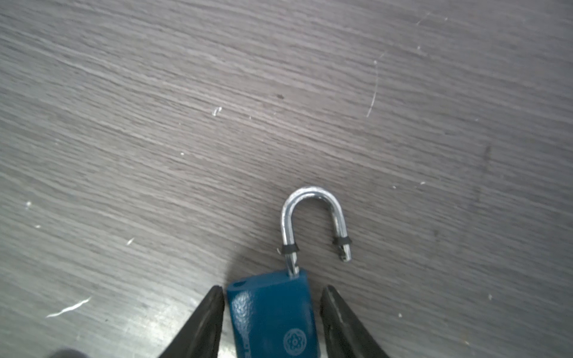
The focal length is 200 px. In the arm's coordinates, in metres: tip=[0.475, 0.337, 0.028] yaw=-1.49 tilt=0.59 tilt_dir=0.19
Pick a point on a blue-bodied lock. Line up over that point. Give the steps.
Blue-bodied lock: at (269, 299)
Where the gripper would land: (271, 296)
Error right in the picture ≈ 0.000 m
Error up in the picture ≈ 0.003 m
Picture right, in the arm's axes = (cos(yaw), sin(yaw)) = (cos(-1.49), sin(-1.49)) = (0.081, -0.997)
Picture up, in the arm's axes = (-sin(yaw), cos(yaw)) = (0.997, 0.081)
Move = error right × picture right + error up × picture up = 0.000 × (0.081, -0.997) + 0.003 × (0.997, 0.081) = (0.003, 0.000) m
New position = tip + move = (0.475, 0.337) + (0.003, 0.000) = (0.478, 0.337) m
Distance to move = √(0.003² + 0.000²) = 0.003 m
Lined up before moving (within 0.02 m)? 0.003 < 0.02, so yes
